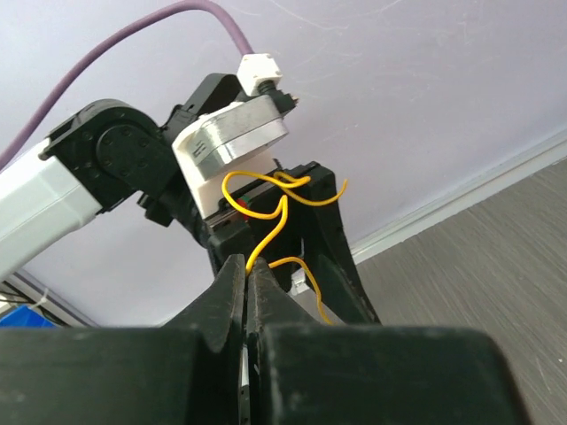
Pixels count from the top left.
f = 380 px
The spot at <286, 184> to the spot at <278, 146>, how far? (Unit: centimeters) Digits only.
37

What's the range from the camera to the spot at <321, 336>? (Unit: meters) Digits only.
0.03

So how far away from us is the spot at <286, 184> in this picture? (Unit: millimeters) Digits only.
229

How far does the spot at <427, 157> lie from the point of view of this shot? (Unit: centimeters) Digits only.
65

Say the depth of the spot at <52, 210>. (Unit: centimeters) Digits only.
24

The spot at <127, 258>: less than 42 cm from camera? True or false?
false

